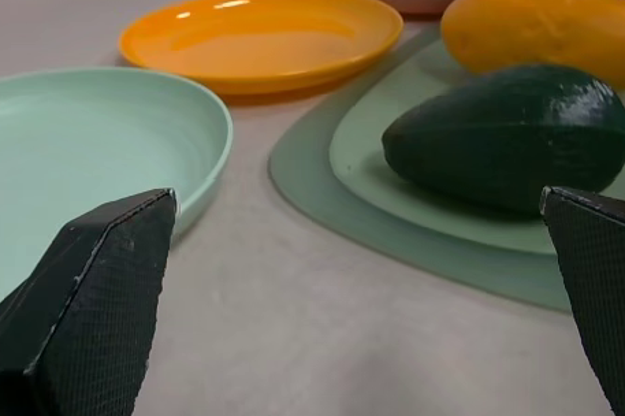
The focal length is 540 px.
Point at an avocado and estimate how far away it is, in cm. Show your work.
Position in the image: (524, 129)
Edge pixels: (414, 183), (620, 102)
Size in pixels = sqrt((620 - 414)**2 + (183 - 102)**2) = 221 px
True size ~ 7.5 cm
Distance from the camera = focal length * true size / size in pixels = 540 * 7.5 / 221 = 18.3 cm
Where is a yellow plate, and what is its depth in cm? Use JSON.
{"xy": [278, 40], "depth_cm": 38.3}
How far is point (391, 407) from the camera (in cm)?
14.2
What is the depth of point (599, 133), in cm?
17.3
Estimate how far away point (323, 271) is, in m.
0.187
